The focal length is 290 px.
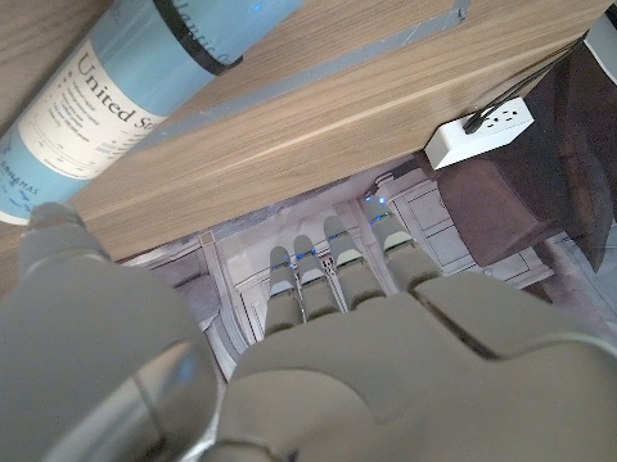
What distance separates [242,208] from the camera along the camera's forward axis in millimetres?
521

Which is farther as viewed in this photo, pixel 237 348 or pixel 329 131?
pixel 237 348

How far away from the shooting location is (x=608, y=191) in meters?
0.523

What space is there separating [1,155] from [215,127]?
0.572 feet

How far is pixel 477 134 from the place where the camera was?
482mm

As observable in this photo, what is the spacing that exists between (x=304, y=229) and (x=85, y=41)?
0.415m

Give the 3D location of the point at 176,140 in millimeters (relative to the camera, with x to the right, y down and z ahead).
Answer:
(-143, -90, 299)

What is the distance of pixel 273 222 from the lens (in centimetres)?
55.2

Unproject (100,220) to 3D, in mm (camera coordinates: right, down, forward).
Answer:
(-298, -14, 383)

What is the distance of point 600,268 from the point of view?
50.4 centimetres

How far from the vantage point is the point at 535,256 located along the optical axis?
20.16 inches

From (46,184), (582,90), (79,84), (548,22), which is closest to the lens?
(79,84)

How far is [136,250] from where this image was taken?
0.517 m

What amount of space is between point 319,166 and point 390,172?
0.155m

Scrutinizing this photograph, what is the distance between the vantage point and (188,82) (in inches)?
6.80

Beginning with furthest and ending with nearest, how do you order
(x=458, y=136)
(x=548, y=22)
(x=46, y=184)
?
(x=458, y=136), (x=548, y=22), (x=46, y=184)

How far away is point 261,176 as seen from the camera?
1.441ft

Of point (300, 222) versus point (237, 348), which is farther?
point (300, 222)

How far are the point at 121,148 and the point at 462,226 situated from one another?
0.520 meters

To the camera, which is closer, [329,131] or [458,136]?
[329,131]

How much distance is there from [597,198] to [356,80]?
0.481 meters

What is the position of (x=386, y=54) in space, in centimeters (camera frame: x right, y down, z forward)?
(7.6, -16.2, 30.0)

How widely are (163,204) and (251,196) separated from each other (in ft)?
0.473
